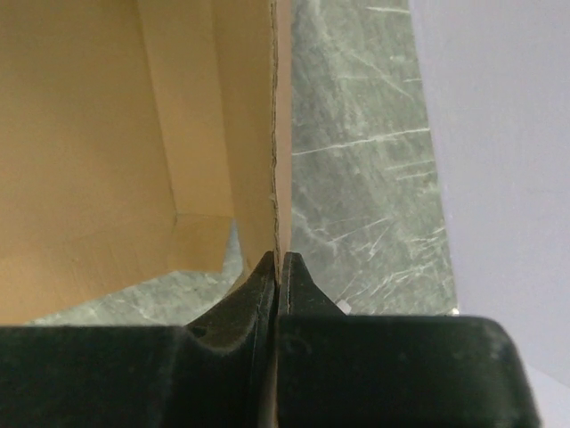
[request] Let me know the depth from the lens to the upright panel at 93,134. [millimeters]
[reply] 320 millimeters.
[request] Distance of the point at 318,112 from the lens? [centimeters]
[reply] 43.1 centimeters.
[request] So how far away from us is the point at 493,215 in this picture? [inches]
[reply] 19.9 inches.
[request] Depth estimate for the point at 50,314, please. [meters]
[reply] 0.356 meters.
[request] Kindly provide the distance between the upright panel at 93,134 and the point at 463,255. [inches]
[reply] 20.9 inches.
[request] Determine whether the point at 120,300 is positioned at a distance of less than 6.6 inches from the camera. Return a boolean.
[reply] False
